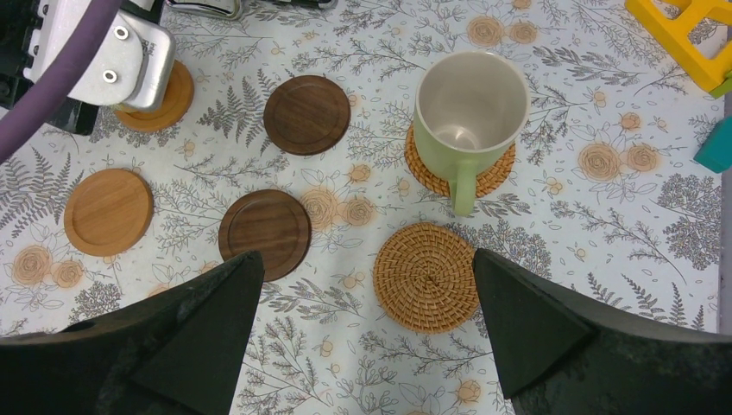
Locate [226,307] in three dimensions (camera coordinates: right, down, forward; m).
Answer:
(-0.043, 0.029, 0.113)

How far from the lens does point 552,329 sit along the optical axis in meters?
0.09

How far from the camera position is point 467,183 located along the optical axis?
10.62 inches

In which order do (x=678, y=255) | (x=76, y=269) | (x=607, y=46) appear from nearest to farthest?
(x=678, y=255) < (x=76, y=269) < (x=607, y=46)

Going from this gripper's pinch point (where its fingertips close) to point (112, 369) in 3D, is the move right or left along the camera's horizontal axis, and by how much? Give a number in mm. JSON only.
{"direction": "left", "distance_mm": 43}

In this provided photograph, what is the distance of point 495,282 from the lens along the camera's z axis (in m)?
0.12

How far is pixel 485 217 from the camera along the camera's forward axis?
354 mm

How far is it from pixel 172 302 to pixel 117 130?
398 millimetres

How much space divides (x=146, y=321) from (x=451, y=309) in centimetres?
28.7

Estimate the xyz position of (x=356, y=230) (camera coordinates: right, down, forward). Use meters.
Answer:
(-0.012, 0.018, 0.359)

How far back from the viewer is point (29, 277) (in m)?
0.37

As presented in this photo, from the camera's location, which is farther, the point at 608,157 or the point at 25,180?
the point at 25,180

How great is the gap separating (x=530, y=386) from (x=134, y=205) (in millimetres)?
394

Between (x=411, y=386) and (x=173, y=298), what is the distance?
27.8cm

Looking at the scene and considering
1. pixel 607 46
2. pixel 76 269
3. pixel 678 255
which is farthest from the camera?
pixel 607 46

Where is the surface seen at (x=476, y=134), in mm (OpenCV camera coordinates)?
(101, -73, 353)

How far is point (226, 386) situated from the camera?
0.11 metres

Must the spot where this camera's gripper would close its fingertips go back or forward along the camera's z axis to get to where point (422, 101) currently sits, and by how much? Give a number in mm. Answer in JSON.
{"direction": "forward", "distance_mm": 139}

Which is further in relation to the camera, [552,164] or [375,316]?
[552,164]

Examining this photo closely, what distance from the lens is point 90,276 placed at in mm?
363

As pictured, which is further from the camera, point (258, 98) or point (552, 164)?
point (258, 98)

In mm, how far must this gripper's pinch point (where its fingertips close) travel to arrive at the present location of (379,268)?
198

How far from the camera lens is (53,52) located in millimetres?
182

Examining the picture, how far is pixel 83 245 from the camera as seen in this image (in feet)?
1.19

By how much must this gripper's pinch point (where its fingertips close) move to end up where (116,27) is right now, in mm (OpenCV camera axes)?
(-112, -101, 16)

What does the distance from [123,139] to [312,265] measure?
0.25 meters

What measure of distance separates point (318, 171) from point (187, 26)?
24.1 cm
